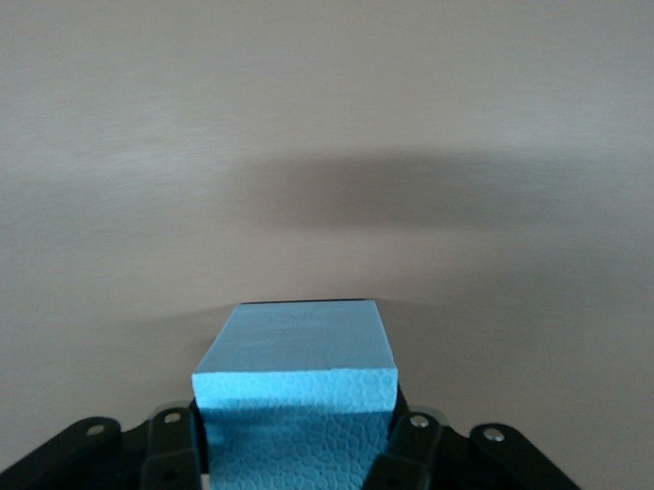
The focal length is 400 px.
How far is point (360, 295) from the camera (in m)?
0.18
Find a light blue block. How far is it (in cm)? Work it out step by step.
Location: (296, 378)
Edge pixels: (196, 399), (396, 393)
Size in pixels = sqrt((396 - 196)^2 + (399 - 393)^2) = 200 px
Actual size ≈ 6.1 cm
Distance = focal length * actual size / size in pixels = 400 * 6.1 / 200 = 12.2 cm
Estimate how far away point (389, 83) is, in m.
0.17
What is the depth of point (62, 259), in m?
0.17
